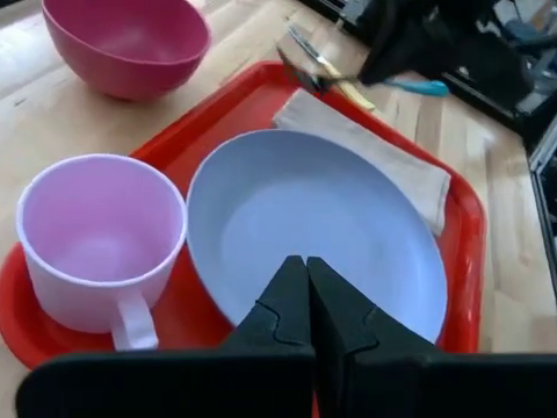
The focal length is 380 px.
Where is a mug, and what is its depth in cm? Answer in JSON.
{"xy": [102, 221], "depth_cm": 26.3}
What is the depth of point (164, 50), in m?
0.417
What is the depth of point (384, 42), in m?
0.316
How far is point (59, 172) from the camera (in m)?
0.210
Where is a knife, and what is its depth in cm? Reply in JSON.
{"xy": [347, 87], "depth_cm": 56.1}
